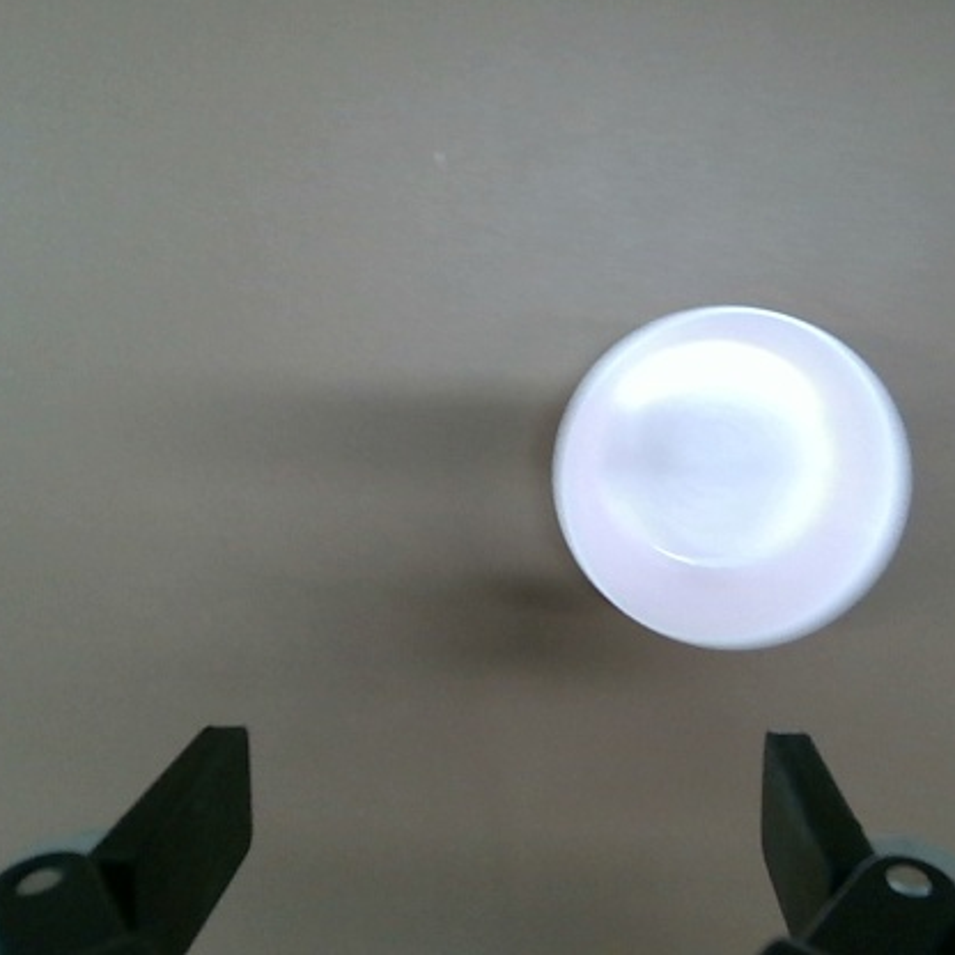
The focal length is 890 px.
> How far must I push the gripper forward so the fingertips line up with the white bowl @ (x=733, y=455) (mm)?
190 mm
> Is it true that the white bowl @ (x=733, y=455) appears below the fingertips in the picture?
no
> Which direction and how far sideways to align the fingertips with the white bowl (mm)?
76 mm to the right
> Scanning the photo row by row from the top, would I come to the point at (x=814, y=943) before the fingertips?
no
